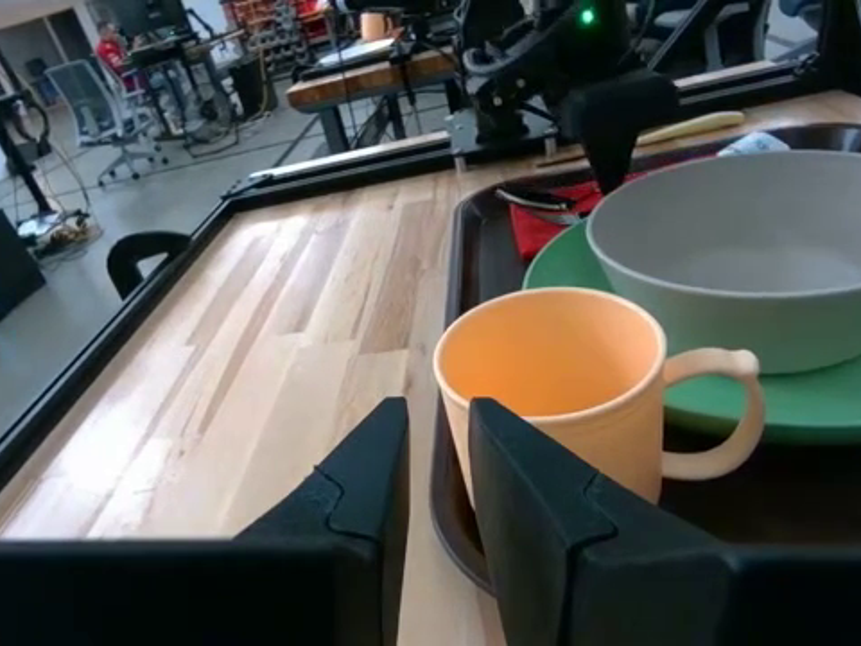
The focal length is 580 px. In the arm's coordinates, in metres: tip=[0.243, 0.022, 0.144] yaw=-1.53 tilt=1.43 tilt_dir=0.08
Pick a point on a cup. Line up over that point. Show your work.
Cup: at (555, 350)
Spot straight below the gripper: below the image
Gap right in the image ≈ 0.042 m
Gap up in the image ≈ 0.132 m
Image right, in the arm's axes = (cos(yaw), sin(yaw)) = (cos(-1.53), sin(-1.53)) = (0.041, -0.999)
Image up, in the arm's axes = (-sin(yaw), cos(yaw)) = (0.999, 0.041)
Move = gap right × image right + gap up × image up = 0.042 × (0.041, -0.999) + 0.132 × (0.999, 0.041) = (0.134, -0.037) m
Goal = tip + move = (0.243, 0.022) + (0.134, -0.037) = (0.377, -0.015) m
Distance to move = √(0.134² + (-0.037)²) = 0.139 m
Lined up before the move (within 0.02 m)? 0.139 ≥ 0.02, so no
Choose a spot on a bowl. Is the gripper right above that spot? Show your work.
Bowl: at (777, 250)
Spot straight below the gripper: below the image
Gap right in the image ≈ 0.204 m
Gap up in the image ≈ 0.252 m
Image right, in the arm's axes = (cos(yaw), sin(yaw)) = (cos(-1.53), sin(-1.53)) = (0.041, -0.999)
Image up, in the arm's axes = (-sin(yaw), cos(yaw)) = (0.999, 0.041)
Move = gap right × image right + gap up × image up = 0.204 × (0.041, -0.999) + 0.252 × (0.999, 0.041) = (0.260, -0.193) m
Goal = tip + move = (0.243, 0.022) + (0.260, -0.193) = (0.503, -0.171) m
Distance to move = √(0.260² + (-0.193)²) = 0.324 m
Lined up (within 0.02 m)? 0.324 ≥ 0.02, so no
